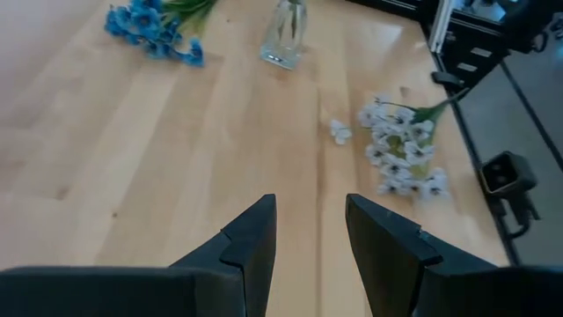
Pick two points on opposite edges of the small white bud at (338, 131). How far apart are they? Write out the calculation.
Real span: about 3.0 cm
Edge pixels: (330, 124), (347, 139)
Span in the image = sqrt((347 - 330)^2 + (139 - 124)^2) = 23 px
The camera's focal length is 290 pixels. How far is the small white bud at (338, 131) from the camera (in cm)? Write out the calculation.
Depth = focal length * real span / span in the image = 290 * 3.0 / 23 = 37.8 cm
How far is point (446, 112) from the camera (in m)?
0.46
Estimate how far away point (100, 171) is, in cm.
27.5
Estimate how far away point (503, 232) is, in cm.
34.9
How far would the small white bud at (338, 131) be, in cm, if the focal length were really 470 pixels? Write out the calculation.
Depth = focal length * real span / span in the image = 470 * 3.0 / 23 = 61.3 cm
